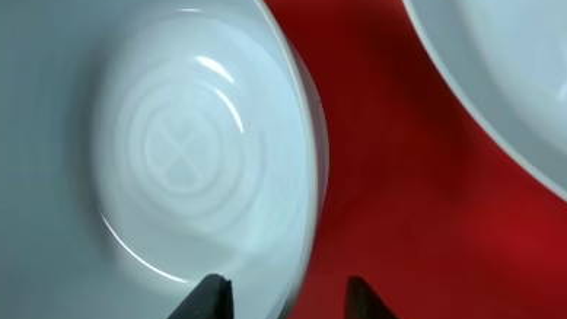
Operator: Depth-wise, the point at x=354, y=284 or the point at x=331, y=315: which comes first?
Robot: The nearer one is the point at x=354, y=284.
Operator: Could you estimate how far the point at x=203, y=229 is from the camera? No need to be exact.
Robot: It's 150 mm away.
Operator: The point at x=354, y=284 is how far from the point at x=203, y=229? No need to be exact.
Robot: Close to 72 mm.
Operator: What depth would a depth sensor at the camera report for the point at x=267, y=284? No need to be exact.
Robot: 133 mm or so.
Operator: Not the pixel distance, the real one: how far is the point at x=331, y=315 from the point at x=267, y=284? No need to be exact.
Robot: It comes to 23 mm.
